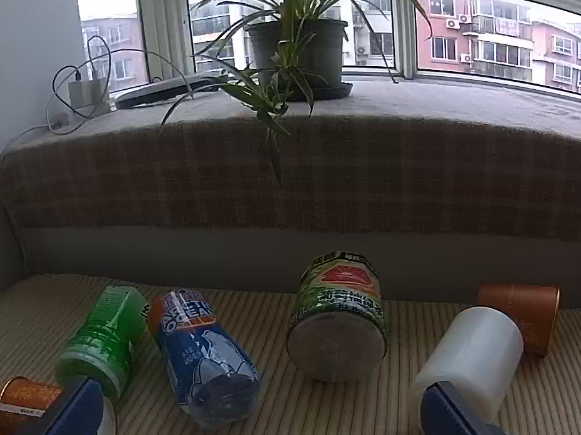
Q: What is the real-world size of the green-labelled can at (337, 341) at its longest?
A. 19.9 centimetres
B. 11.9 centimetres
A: B
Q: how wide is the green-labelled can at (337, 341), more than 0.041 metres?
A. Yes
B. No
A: A
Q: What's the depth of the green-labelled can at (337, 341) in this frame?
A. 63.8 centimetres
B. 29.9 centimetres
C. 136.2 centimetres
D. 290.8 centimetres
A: B
